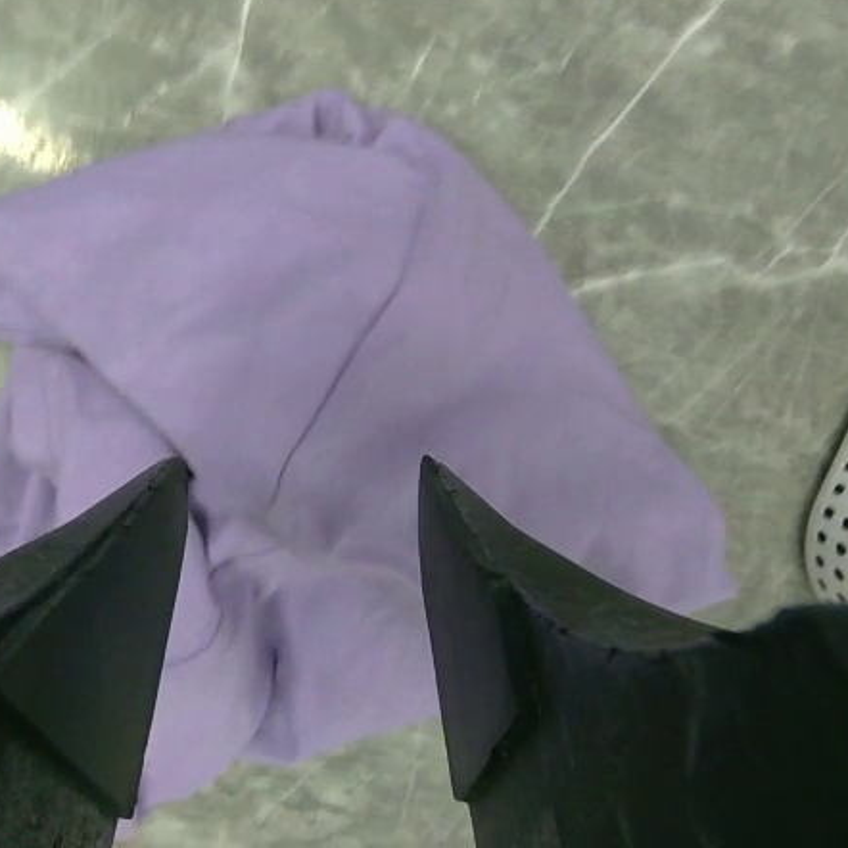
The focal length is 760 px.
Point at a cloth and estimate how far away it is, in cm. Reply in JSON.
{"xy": [292, 300], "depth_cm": 23.0}
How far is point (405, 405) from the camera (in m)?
0.250
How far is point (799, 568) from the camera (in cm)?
35.3
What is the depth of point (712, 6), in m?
0.294
